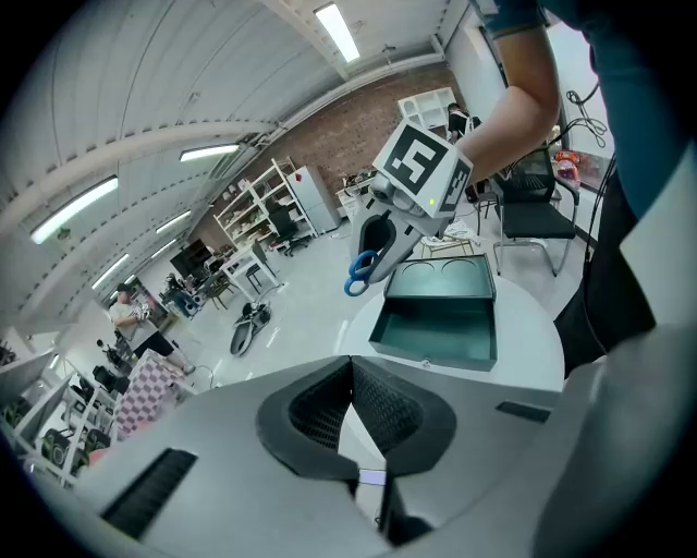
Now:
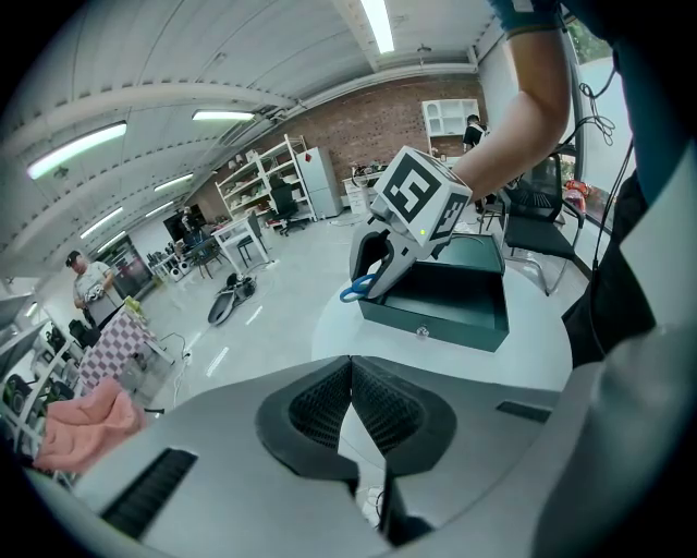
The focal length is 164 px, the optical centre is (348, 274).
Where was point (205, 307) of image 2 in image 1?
[225, 339]
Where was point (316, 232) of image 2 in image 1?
[319, 248]
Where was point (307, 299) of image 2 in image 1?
[322, 317]
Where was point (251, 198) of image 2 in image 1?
[250, 225]
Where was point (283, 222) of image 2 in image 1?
[286, 243]
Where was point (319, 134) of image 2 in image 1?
[305, 152]
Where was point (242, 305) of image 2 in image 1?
[260, 333]
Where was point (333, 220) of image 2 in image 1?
[334, 233]
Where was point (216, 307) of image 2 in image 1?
[236, 338]
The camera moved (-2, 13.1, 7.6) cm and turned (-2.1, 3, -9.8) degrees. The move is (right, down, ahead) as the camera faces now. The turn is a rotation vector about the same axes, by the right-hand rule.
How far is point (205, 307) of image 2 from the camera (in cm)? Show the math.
Match in image 1: (225, 339)
Lens distortion: too large to triangulate
Depth ≈ 312.2 cm
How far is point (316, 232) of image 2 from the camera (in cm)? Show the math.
Match in image 1: (319, 248)
Lens distortion: small
Corrected for the turn = (319, 248) rotated by (2.1, -3, 9.8) degrees = (315, 236)
Disparity in y = 236 − 232 = 4 px, too small to triangulate
Depth ≈ 518.5 cm
